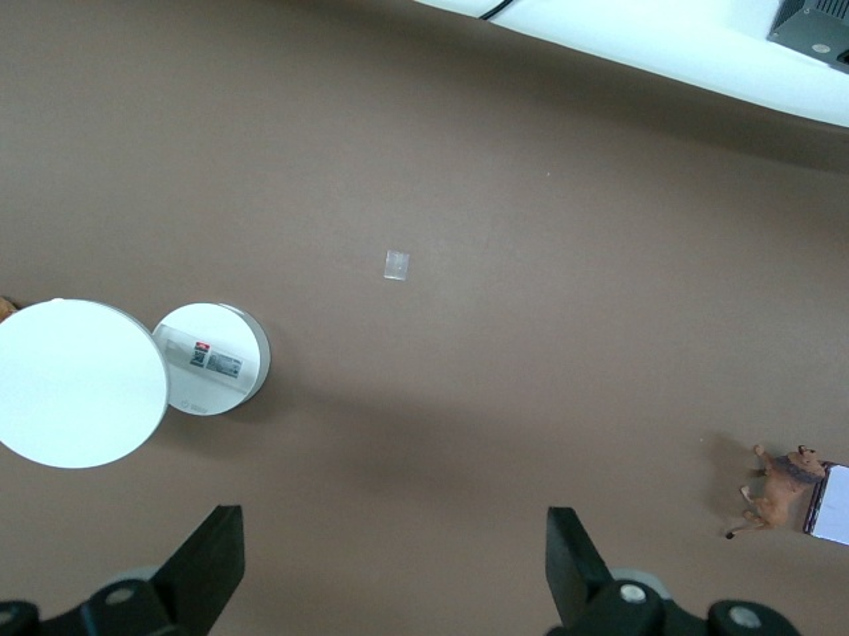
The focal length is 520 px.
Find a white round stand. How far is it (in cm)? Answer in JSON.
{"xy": [216, 350], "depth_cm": 53.2}
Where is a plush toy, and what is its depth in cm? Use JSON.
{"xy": [791, 473], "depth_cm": 52.7}
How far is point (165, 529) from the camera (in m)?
0.569
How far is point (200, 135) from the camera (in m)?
0.553
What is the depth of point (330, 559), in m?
0.575
